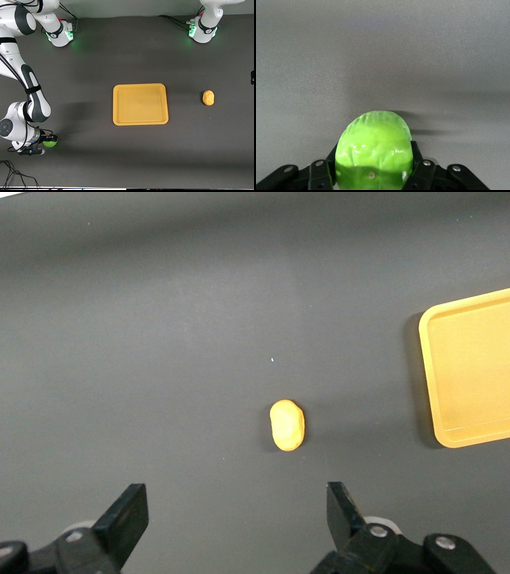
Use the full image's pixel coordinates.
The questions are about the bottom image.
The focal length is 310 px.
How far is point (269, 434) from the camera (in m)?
0.61
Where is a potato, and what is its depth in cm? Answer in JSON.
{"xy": [287, 424], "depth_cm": 55.0}
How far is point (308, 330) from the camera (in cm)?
57.3
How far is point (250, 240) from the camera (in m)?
0.56
